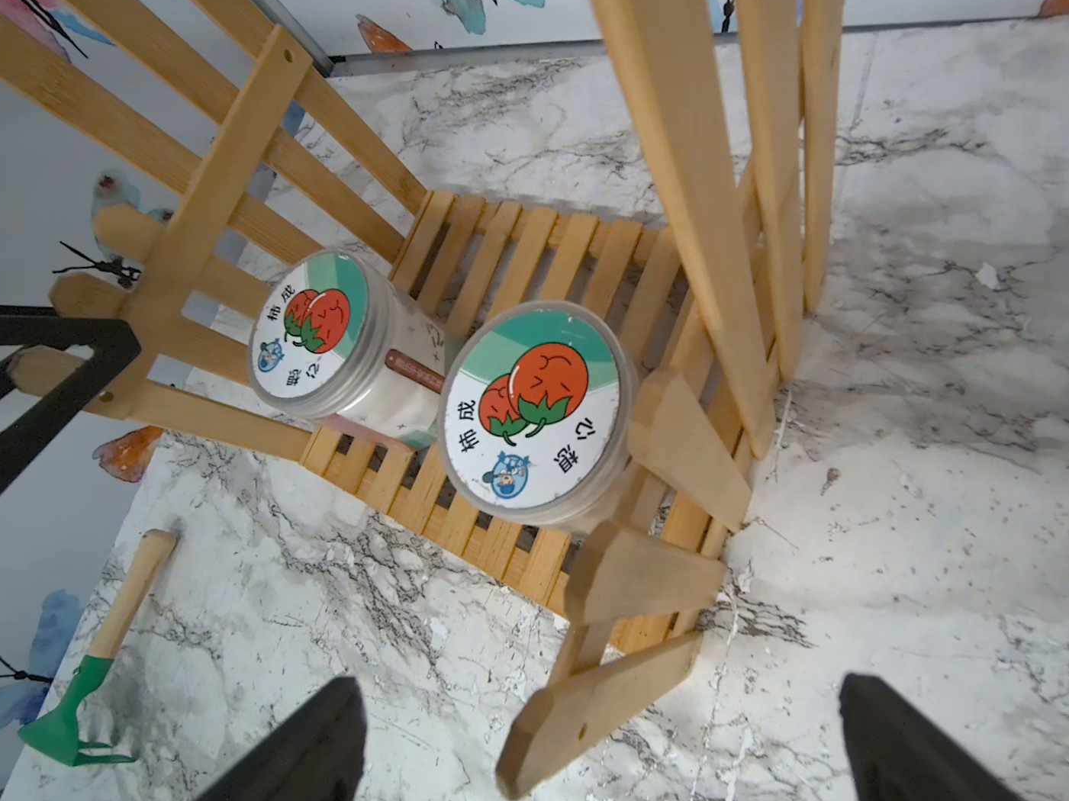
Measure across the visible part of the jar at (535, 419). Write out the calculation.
Real size ≈ 8.2 cm
Edges: (523, 523), (550, 301)
Size in pixels = √((550 − 523)² + (523 − 301)²) = 224 px
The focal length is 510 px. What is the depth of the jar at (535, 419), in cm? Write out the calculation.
Depth = focal length × real size / size in pixels = 510 × 8.2 / 224 = 18.7 cm
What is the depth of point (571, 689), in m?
0.118
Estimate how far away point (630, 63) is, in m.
0.071
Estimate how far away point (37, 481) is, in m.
0.448
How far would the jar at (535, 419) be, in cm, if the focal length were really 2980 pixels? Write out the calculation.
Depth = focal length × real size / size in pixels = 2980 × 8.2 / 224 = 109.1 cm
